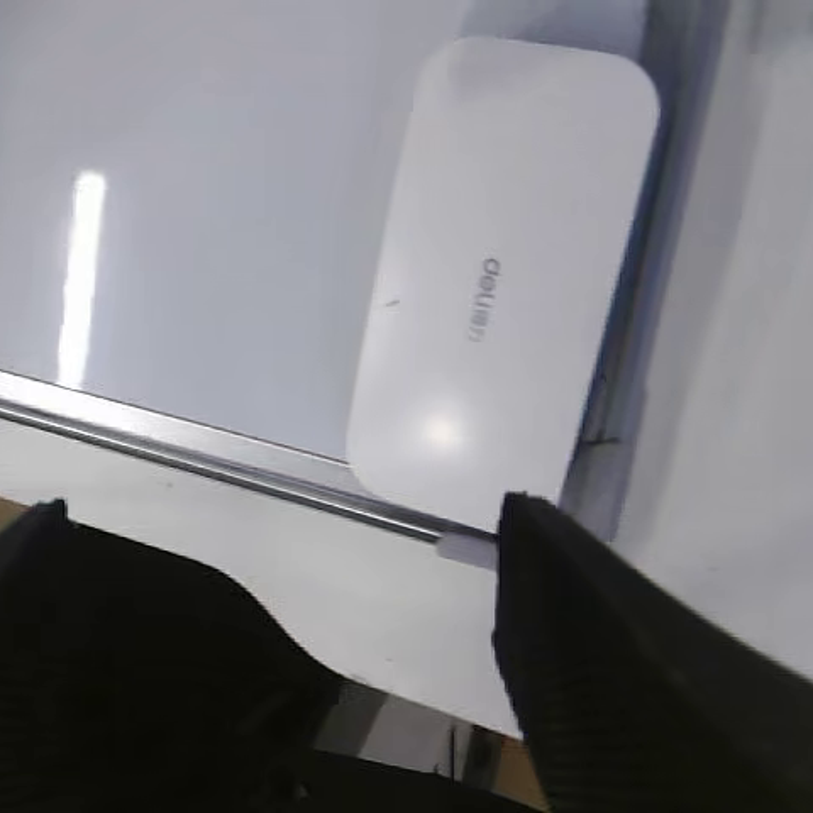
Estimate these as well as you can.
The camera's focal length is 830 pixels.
Give me the width of the eraser, please.
62 mm

The eraser — real length?
131 mm

